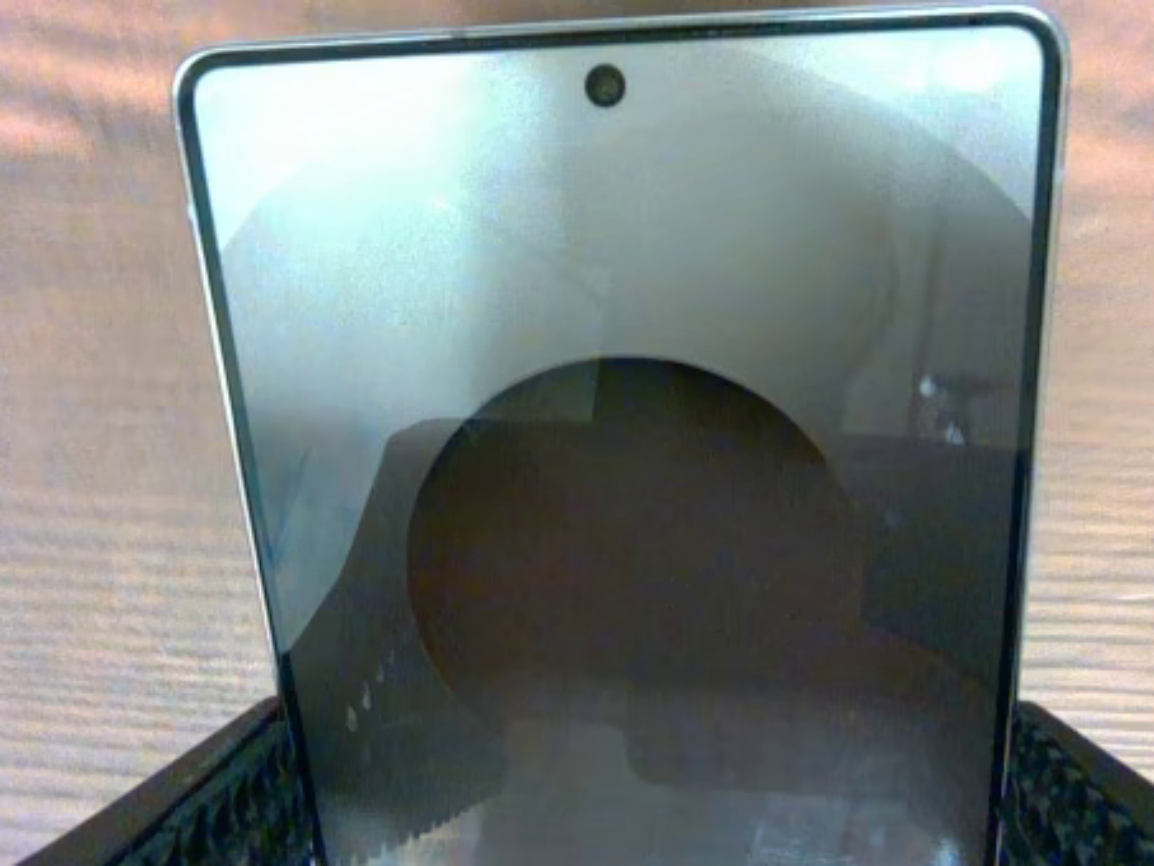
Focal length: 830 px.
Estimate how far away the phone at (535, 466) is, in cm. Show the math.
True size: about 8.0 cm
Opposite edges: (239, 472), (1030, 458)
Apparent size = sqrt((1030 - 239)^2 + (472 - 458)^2) = 791 px
Depth = focal length * true size / apparent size = 830 * 8.0 / 791 = 8.4 cm
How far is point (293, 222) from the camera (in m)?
0.08
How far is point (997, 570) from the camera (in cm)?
8.4
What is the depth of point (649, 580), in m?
0.09
